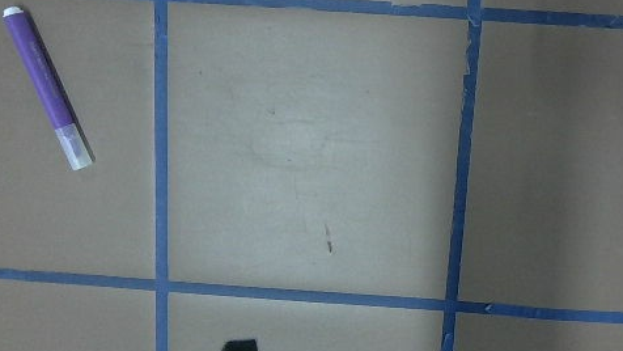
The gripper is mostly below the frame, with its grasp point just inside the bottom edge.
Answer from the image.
Operator: Would you say the purple pen located at (18, 25) is less than 90cm from the gripper's fingertips? (Y/N)
Robot: Y
